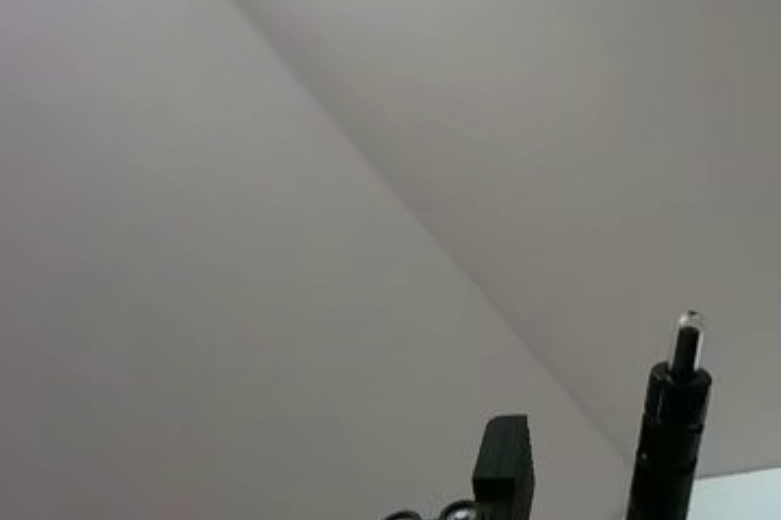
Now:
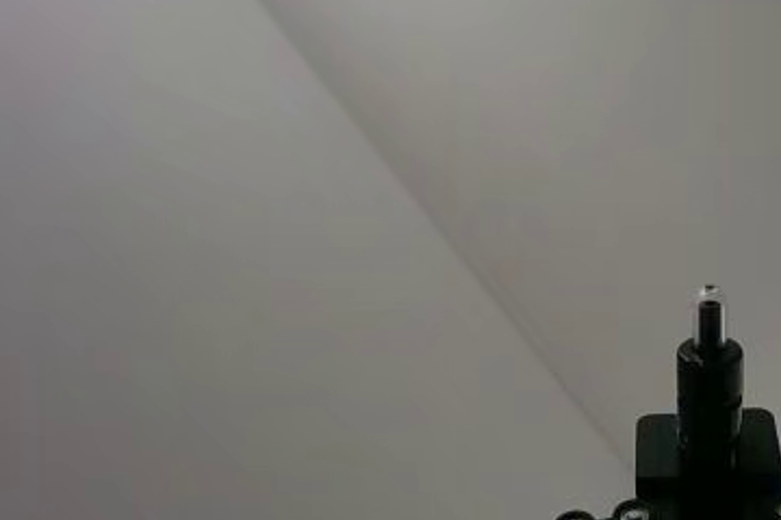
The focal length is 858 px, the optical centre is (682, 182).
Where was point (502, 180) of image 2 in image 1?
[488, 184]
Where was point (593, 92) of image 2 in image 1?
[572, 93]
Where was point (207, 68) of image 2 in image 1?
[189, 81]
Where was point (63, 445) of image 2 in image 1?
[58, 465]
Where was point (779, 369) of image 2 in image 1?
[770, 364]
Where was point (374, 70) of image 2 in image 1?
[357, 77]
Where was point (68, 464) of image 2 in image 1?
[63, 484]
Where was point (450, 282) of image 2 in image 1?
[442, 287]
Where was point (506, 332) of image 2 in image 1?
[501, 335]
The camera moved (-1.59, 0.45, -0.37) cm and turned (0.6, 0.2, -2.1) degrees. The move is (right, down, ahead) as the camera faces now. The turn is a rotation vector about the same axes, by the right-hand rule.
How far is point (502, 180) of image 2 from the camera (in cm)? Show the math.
Match in image 1: (488, 184)
Lens distortion: small
Corrected for the turn = (488, 184) rotated by (-0.6, -0.2, 2.1) degrees = (485, 186)
Shift in x = 485 - 502 = -17 px
Pixels from centre = 485 - 682 = -197 px
Depth = (focal length · move right - pixels from centre · move ahead) / shift = (858 · (-1.59) - (-197) · (-0.37)) / (-17) = (-1364.22 - 72.89) / (-17) = -1437.11 / (-17) = 84.5 cm
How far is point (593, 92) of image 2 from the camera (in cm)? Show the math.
Match in image 1: (572, 93)
Lens distortion: small
Corrected for the turn = (572, 93) rotated by (-0.6, -0.2, 2.1) degrees = (572, 98)
Shift in x = 572 - 593 = -21 px
Pixels from centre = 572 - 682 = -110 px
Depth = (focal length · move right - pixels from centre · move ahead) / shift = (858 · (-1.59) - (-110) · (-0.37)) / (-21) = (-1364.22 - 40.7) / (-21) = -1404.92 / (-21) = 66.9 cm
